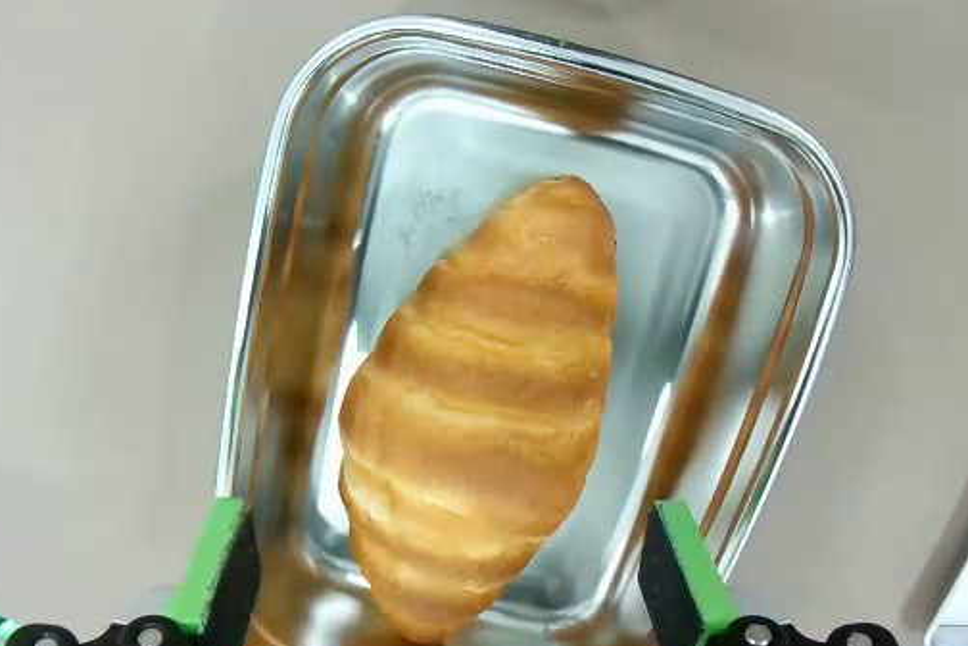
Query: How far should the jaws open to grab the bread at 483,400, in mm? Roughly is fine.
Result: approx. 66 millimetres
Query: Tell me how far it is between the bread at 483,400 and the steel airtight container at 736,277. Report lengths in mm. Roughly is fine.
Result: approx. 76 millimetres
Query: I want to know how far the bread at 483,400 is from the camera. Report lengths in mm. Roughly is fine.
Result: approx. 167 millimetres
